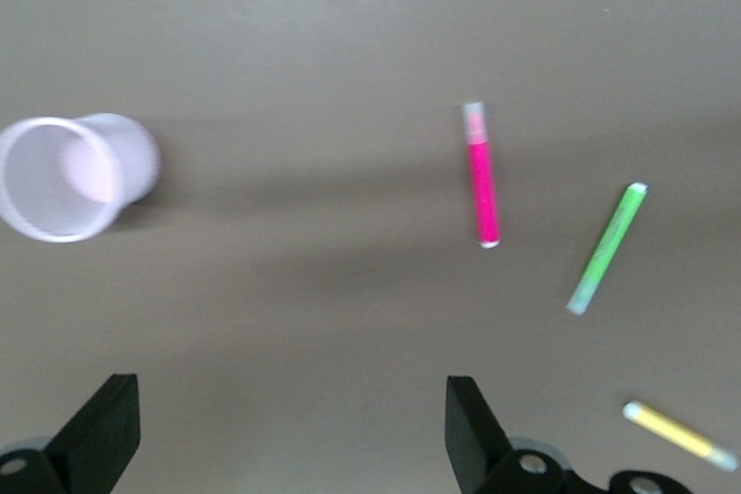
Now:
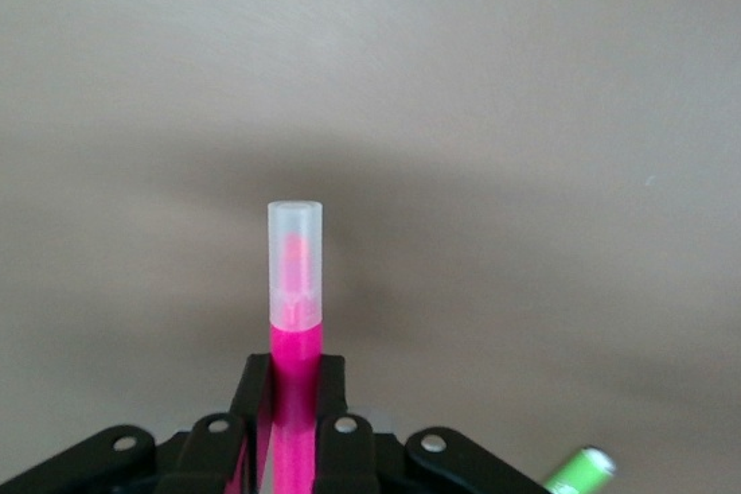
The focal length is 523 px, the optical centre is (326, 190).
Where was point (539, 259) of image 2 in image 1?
[559, 75]
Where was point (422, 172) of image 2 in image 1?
[474, 49]
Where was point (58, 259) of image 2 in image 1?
[289, 172]
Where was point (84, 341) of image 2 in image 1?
[316, 216]
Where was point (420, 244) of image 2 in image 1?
[487, 91]
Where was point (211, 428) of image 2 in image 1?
on the gripper
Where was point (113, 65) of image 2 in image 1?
[290, 52]
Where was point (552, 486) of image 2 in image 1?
[616, 211]
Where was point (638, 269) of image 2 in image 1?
[619, 61]
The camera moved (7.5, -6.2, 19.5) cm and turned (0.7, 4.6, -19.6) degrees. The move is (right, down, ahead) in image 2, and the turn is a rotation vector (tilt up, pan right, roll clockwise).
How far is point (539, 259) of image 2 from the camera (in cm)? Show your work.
Same point in image 1: (559, 75)
Lens distortion: small
Without the rotation = (559, 75) rotated by (-0.7, -4.6, 19.6) degrees = (533, 160)
Shift in y = 160 − 259 = -99 px
Pixels from centre = 160 − 190 = -30 px
Depth = (focal length × move down − pixels from centre × move ahead) ÷ shift = (523 × (-6.2) − (-30) × 19.5) ÷ (-99) = (-3242.6 − (-585)) ÷ (-99) = -2657.6 ÷ (-99) = 26.8 cm
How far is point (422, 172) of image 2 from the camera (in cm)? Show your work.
Same point in image 1: (474, 49)
Lens distortion: small
Without the rotation = (474, 49) rotated by (-0.7, -4.6, 19.6) degrees = (466, 108)
Shift in y = 108 − 172 = -64 px
Pixels from centre = 108 − 190 = -82 px
Depth = (focal length × move down − pixels from centre × move ahead) ÷ shift = (523 × (-6.2) − (-82) × 19.5) ÷ (-64) = (-3242.6 − (-1599)) ÷ (-64) = -1643.6 ÷ (-64) = 25.7 cm
